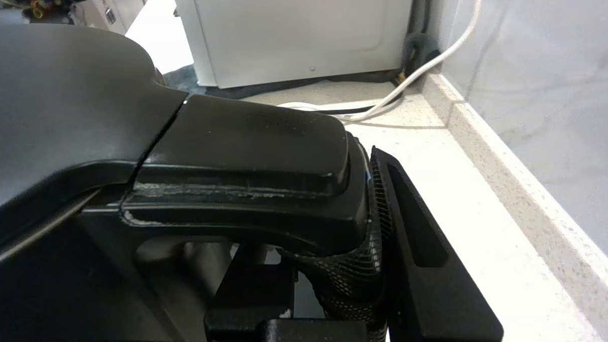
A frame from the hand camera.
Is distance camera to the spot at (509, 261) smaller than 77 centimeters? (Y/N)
Y
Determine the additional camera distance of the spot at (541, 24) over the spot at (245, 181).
24 centimeters
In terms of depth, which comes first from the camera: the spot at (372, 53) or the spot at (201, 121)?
the spot at (201, 121)
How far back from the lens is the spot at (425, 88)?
53 centimeters
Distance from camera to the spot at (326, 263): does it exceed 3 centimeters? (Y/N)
Y
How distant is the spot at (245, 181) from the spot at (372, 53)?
52 centimeters
